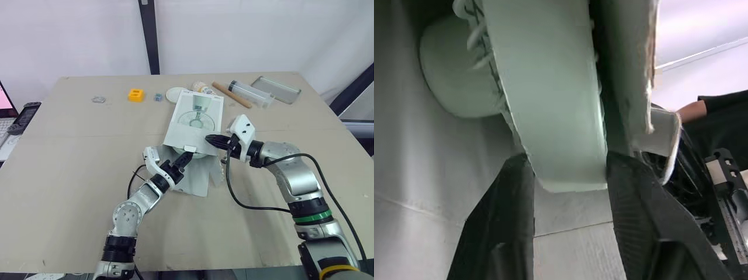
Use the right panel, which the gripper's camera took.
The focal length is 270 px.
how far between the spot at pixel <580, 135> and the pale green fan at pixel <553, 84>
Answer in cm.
My estimate is 1.7 cm.
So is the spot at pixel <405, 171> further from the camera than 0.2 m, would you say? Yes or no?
no
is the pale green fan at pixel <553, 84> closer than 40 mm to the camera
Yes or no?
no
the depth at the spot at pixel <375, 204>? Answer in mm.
Somewhere near 84 mm.
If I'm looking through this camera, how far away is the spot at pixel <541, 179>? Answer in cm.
About 8.8 cm from the camera.
